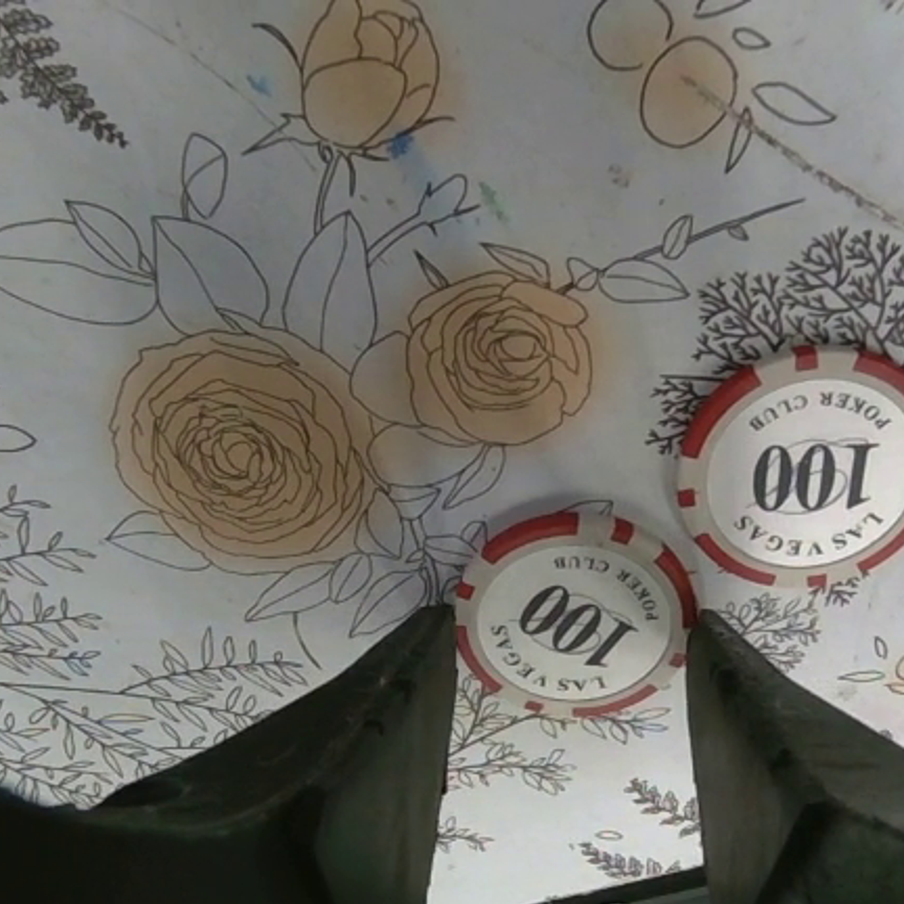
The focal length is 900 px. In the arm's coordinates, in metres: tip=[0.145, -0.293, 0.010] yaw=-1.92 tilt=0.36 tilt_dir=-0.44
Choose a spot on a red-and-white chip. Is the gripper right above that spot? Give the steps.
Red-and-white chip: at (578, 605)
Where the gripper would land: (566, 624)
Gap right in the image ≈ 0.002 m
Gap up in the image ≈ 0.004 m
Image right, in the arm's axes = (cos(yaw), sin(yaw)) = (cos(-1.92), sin(-1.92)) = (-0.342, -0.940)
Image up, in the arm's axes = (-sin(yaw), cos(yaw)) = (0.940, -0.342)
Move = gap right × image right + gap up × image up = 0.002 × (-0.342, -0.940) + 0.004 × (0.940, -0.342) = (0.003, -0.003) m
Goal = tip + move = (0.145, -0.293) + (0.003, -0.003) = (0.148, -0.296) m
Length of the move = √(0.003² + (-0.003)²) = 0.004 m
Lined up (within 0.02 m)? 0.004 < 0.02, so yes
